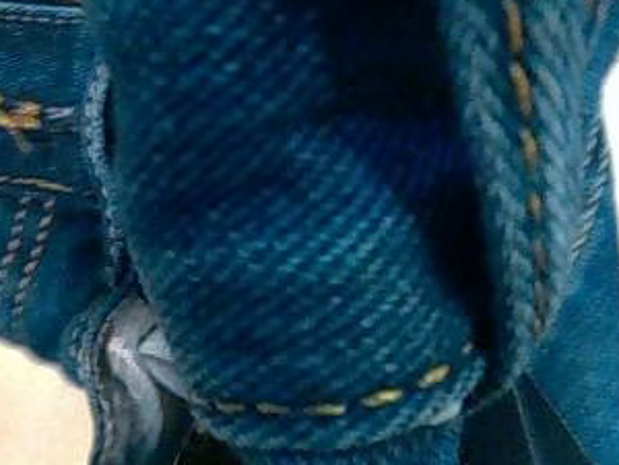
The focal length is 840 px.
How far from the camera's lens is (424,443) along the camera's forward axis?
6.3 centimetres

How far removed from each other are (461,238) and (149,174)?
0.023 meters

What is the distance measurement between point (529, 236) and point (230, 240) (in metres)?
0.022

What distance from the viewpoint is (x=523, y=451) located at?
74mm

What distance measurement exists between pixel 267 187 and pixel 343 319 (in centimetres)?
1.1

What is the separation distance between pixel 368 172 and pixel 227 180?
1.0 cm

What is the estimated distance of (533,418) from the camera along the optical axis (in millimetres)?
77

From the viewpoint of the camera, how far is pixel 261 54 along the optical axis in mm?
58

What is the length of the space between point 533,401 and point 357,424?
0.086 ft

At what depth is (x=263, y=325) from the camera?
6.0cm

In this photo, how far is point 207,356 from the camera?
6.2cm

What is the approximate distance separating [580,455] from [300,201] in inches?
1.46

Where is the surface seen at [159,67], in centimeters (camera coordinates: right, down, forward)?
(-1.1, -1.2, 5.9)

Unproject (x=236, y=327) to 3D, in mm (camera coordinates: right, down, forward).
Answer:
(-5, 7, 61)

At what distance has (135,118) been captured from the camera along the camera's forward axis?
6.1cm

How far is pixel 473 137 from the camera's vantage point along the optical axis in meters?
0.061

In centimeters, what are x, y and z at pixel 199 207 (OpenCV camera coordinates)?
(-0.8, -0.2, 6.1)

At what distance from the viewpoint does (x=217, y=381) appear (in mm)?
62
